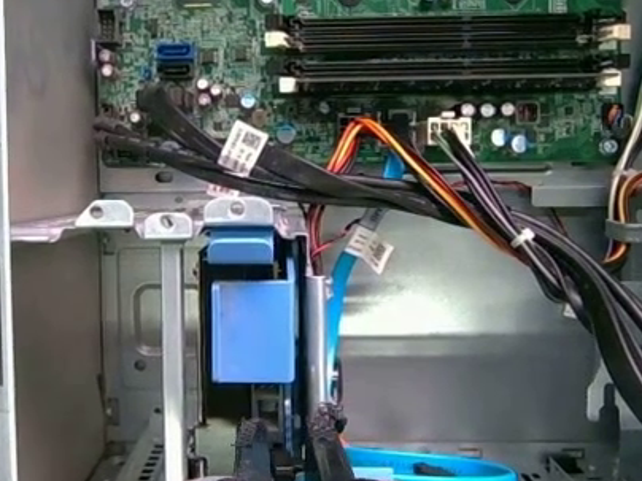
Question: Looking at the picture, what's the actual width of the blue block @ column 253, row 311?
(A) 1.0 centimetres
(B) 0.3 centimetres
(C) 0.5 centimetres
(D) 2.1 centimetres
Answer: D

Question: How much distance separates the camera from the blue block @ column 253, row 311?
(A) 7.7 centimetres
(B) 15.9 centimetres
(C) 11.1 centimetres
(D) 22.8 centimetres
Answer: B

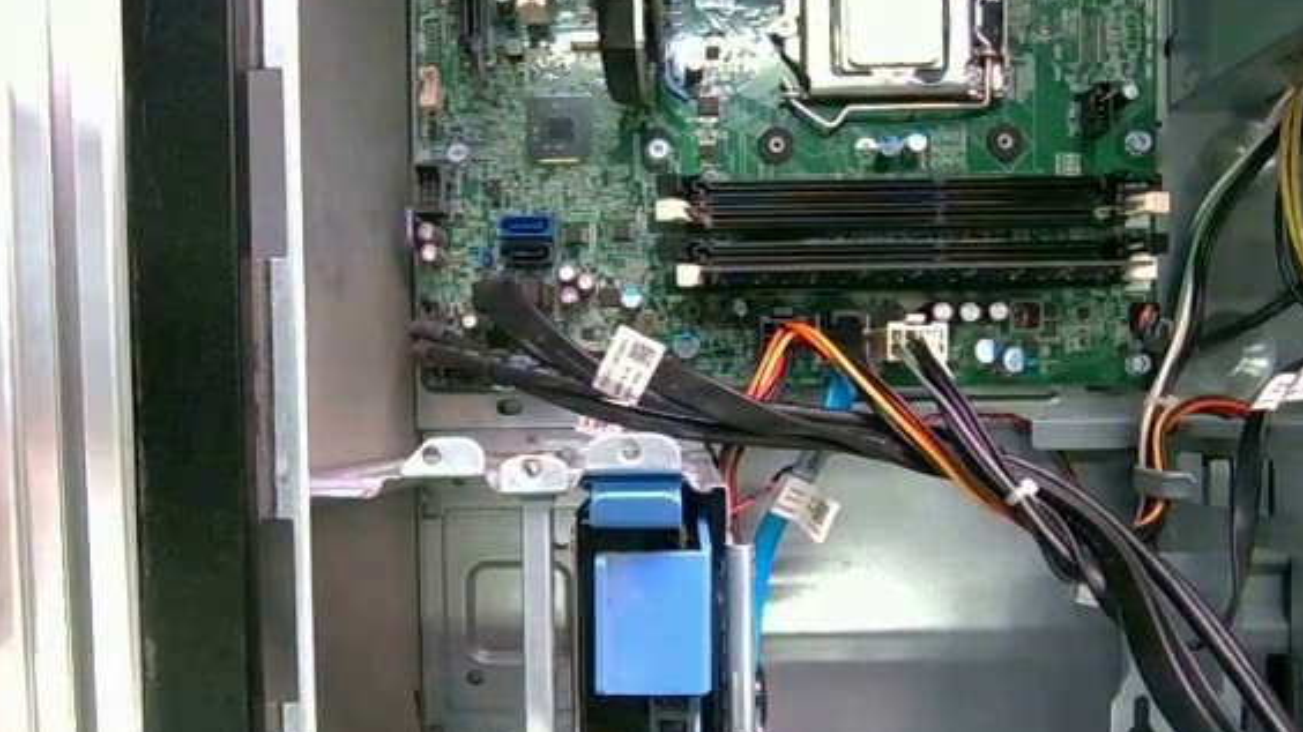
Question: How much distance separates the camera from the blue block @ column 652, row 594?
(A) 3.5 centimetres
(B) 16.5 centimetres
(C) 1.6 centimetres
(D) 7.6 centimetres
Answer: B

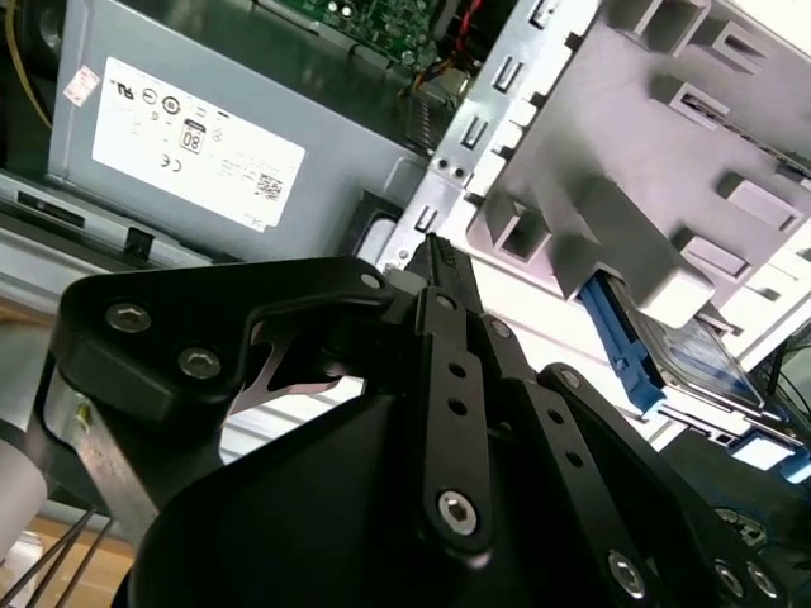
Question: How much distance separates the camera from the white sticker @ column 161, row 136?
(A) 19.6 centimetres
(B) 9.0 centimetres
Answer: A

